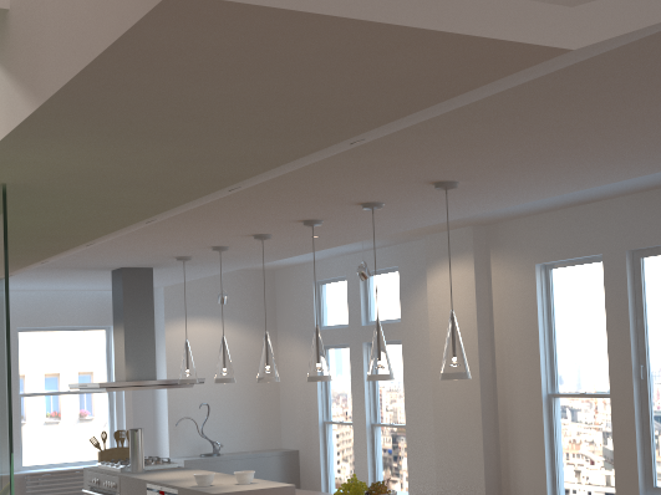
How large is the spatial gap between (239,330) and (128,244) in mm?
4508

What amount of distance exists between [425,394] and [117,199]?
6.05 m

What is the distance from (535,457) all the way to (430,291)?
5.87 ft

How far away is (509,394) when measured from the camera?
8.63m

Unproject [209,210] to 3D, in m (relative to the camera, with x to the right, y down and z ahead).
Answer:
(-0.67, -0.20, 6.22)

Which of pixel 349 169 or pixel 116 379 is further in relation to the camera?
pixel 116 379

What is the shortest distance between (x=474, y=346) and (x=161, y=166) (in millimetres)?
5771

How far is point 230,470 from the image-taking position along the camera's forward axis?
1139cm

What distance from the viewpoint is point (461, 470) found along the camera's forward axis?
29.4 ft

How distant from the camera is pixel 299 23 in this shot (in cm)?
205

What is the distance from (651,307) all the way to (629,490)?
4.17 ft

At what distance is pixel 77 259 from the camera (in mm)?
8542

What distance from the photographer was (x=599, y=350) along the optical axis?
311 inches

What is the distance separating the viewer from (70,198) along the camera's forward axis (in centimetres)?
397

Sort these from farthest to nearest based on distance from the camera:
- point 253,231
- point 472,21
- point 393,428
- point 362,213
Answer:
point 393,428, point 253,231, point 362,213, point 472,21

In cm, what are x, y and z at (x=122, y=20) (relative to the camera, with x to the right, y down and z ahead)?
(-38, -42, 208)

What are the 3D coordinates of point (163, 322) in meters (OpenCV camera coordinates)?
(-1.76, 0.80, 11.71)

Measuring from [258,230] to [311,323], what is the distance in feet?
14.7

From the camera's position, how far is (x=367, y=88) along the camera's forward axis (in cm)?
255

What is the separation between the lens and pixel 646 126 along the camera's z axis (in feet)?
14.3

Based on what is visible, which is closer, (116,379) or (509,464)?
(509,464)

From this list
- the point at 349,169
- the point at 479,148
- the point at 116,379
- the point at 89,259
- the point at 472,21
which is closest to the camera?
the point at 472,21

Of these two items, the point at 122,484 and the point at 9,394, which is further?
the point at 122,484
